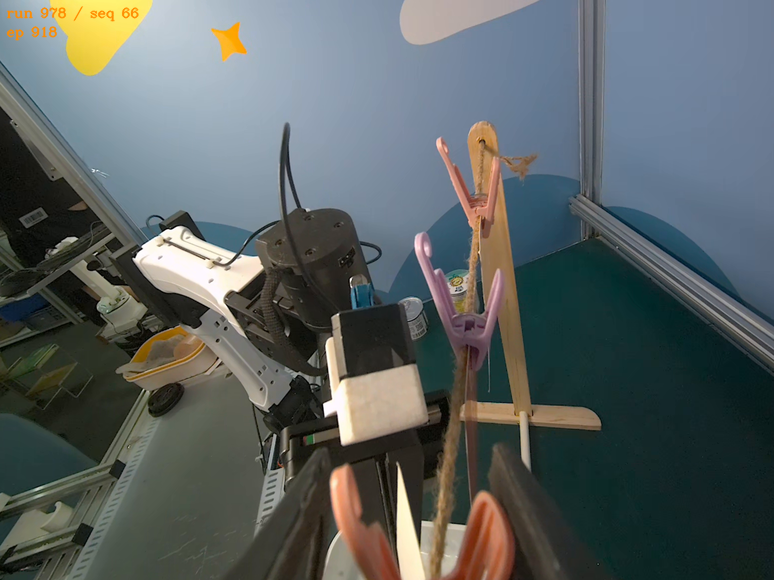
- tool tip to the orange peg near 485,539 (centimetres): 2.5
